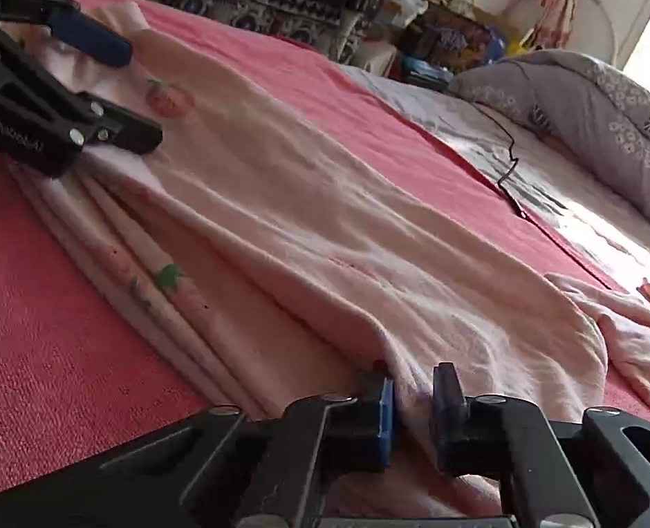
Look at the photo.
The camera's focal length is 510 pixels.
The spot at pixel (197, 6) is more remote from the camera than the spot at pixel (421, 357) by 122 centimeters.
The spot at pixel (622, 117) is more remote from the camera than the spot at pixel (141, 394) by 78 centimeters.
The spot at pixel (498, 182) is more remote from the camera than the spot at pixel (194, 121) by 33 centimeters.
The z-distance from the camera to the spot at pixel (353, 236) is 23 centimeters.
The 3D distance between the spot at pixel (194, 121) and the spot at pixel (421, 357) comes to 18 centimeters.
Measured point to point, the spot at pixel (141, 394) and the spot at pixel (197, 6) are 150 centimeters apart.
